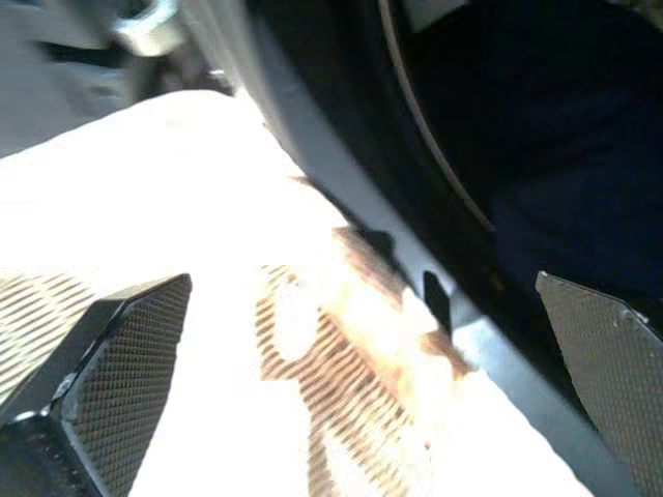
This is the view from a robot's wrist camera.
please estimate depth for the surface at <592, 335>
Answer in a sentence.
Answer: Along the camera's viewing axis, the surface at <592, 335> is 8.7 centimeters out.
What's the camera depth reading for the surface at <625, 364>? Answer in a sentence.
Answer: The estimated depth of the surface at <625, 364> from the camera is 7.8 centimeters.
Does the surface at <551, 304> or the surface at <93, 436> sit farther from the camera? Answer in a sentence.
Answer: Checking the surface at <551, 304> against the surface at <93, 436>, the farther from the camera turns out to be the surface at <551, 304>.
